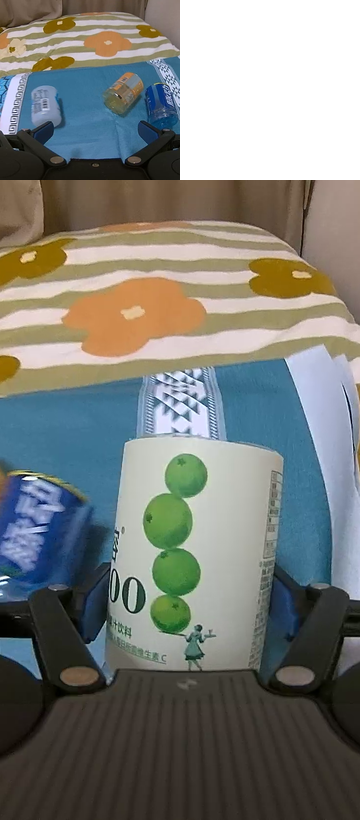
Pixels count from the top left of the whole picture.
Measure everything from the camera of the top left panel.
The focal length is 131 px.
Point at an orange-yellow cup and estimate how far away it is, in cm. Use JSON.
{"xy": [123, 92], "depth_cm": 24.8}
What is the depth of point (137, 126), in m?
0.266
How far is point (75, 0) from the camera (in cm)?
106.2
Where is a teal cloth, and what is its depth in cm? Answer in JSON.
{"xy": [84, 128], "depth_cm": 26.4}
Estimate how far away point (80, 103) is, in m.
0.301
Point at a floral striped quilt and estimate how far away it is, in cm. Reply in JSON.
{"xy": [80, 40], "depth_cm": 77.9}
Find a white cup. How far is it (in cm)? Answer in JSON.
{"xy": [45, 105], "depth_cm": 23.1}
